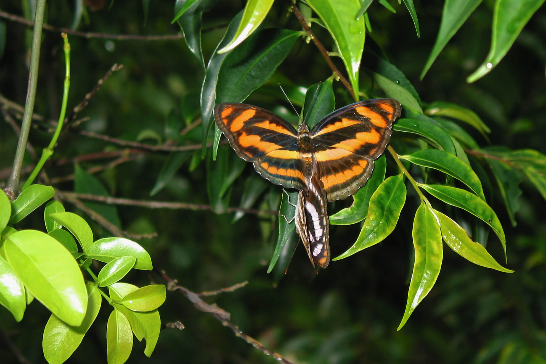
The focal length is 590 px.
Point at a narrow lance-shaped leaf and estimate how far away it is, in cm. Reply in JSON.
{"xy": [423, 258], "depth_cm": 15.9}
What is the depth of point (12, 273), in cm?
14.3
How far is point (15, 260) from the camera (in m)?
0.14
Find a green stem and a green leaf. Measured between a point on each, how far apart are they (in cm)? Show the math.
Green stem: pixel (61, 118), depth ~ 18.4 cm
Green leaf: pixel (213, 81), depth ~ 17.9 cm
Offset in the image plane ~ 4.9 cm
Depth offset = 18.4 - 17.9 = 0.5 cm
Total distance = sqrt(offset in the image plane**2 + depth offset**2) = sqrt(4.9**2 + 0.5**2) = 4.9 cm
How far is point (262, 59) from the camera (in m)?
0.18
